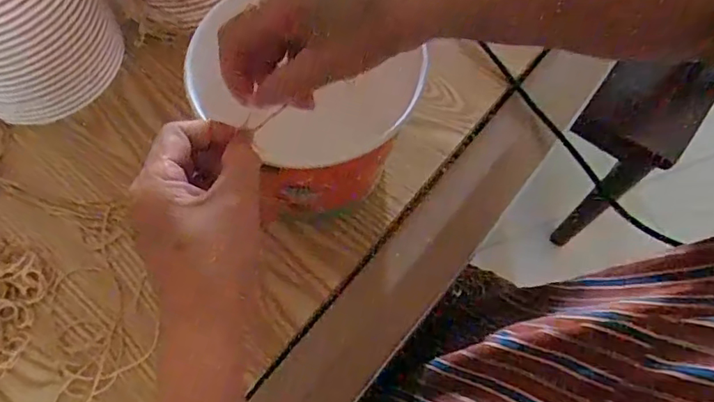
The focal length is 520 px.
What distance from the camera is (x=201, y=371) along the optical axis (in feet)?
1.291

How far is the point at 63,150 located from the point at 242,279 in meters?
0.218

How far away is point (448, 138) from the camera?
482 mm

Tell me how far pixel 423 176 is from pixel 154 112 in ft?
0.861

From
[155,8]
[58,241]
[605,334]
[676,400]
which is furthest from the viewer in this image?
[155,8]

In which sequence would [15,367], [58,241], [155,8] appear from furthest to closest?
[155,8] → [58,241] → [15,367]

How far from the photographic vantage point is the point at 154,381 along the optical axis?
38.3 centimetres

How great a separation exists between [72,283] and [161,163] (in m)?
0.209

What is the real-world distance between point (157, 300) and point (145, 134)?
0.537ft

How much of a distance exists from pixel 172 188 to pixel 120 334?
189 millimetres

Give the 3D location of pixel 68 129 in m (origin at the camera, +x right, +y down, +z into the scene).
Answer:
(-0.278, -0.069, 0.470)

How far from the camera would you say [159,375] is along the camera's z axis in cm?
38.5

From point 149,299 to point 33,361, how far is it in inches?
3.79

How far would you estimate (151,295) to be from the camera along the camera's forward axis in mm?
401

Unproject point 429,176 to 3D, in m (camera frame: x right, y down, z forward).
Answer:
(0.062, -0.023, 0.467)

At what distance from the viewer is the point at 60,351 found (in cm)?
38.4

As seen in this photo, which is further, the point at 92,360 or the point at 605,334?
the point at 92,360

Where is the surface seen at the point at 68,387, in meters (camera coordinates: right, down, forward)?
(-0.213, 0.137, 0.372)

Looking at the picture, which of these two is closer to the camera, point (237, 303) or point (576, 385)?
point (576, 385)

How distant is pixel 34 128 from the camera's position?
46.4cm

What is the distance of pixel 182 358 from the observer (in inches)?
15.47

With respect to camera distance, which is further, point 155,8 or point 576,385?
point 155,8

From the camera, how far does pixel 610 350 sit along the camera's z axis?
0.299m
